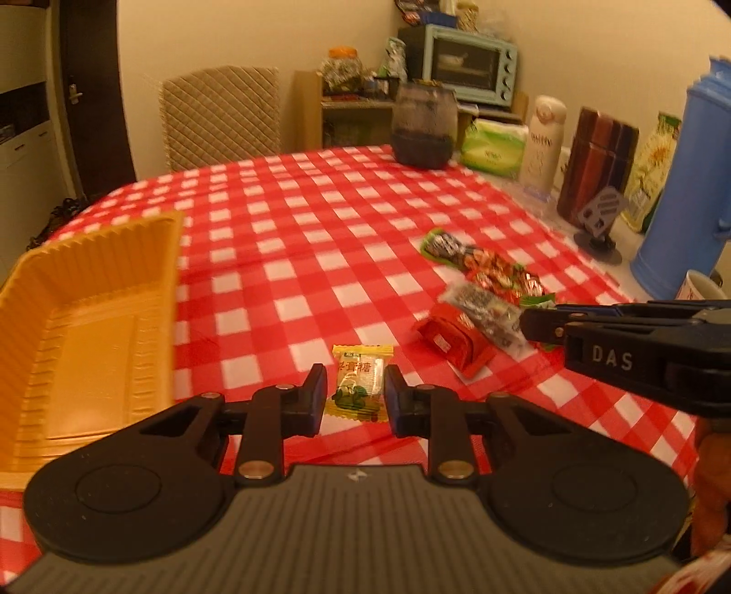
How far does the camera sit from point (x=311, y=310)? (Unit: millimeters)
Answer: About 298 millimeters.
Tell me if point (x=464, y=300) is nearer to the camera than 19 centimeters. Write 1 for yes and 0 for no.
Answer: 0
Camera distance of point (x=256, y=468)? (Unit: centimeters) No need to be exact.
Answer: About 6 centimeters.
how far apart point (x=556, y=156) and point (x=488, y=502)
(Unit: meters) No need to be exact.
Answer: About 0.62 meters.
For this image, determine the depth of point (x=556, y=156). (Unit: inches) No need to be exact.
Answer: About 20 inches.
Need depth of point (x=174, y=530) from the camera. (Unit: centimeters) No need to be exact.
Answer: About 4 centimeters.
